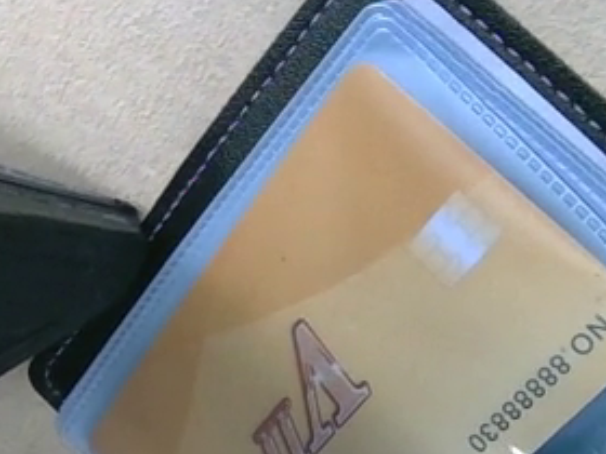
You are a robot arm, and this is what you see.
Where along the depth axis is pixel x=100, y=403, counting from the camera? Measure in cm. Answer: around 16.1 cm
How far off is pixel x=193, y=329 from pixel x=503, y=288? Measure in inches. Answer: around 2.0 in
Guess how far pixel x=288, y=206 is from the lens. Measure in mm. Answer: around 139 mm
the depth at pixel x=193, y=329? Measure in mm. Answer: around 150 mm
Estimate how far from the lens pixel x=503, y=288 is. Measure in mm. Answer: around 126 mm
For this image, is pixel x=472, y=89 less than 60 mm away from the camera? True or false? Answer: false
